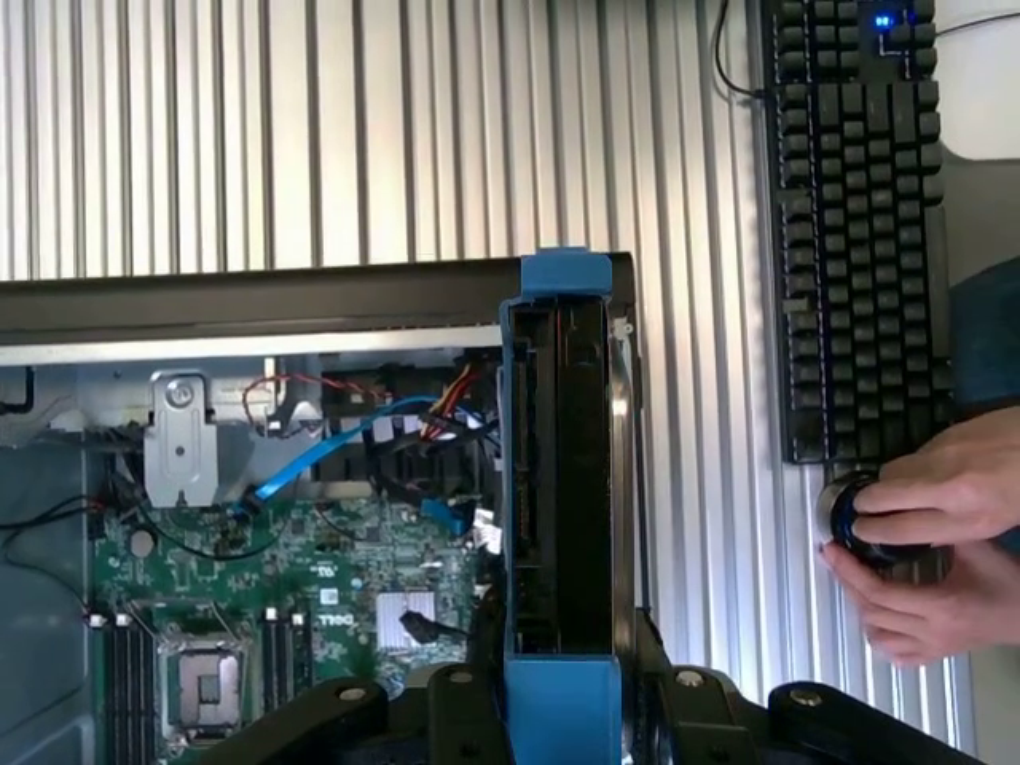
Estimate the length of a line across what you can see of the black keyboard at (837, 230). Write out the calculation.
True span: about 12.3 cm
Opposite edges: (776, 234), (943, 225)
Span in the image = sqrt((943 - 776)^2 + (234 - 225)^2) = 167 px
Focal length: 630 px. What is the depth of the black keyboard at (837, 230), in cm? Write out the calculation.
Distance from the camera = focal length * true span / span in the image = 630 * 12.3 / 167 = 46.4 cm
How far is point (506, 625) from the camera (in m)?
0.112
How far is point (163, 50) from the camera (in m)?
0.527
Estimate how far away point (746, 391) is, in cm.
50.4
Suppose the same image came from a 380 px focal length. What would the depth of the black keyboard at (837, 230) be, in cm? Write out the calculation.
Distance from the camera = focal length * true span / span in the image = 380 * 12.3 / 167 = 28.0 cm
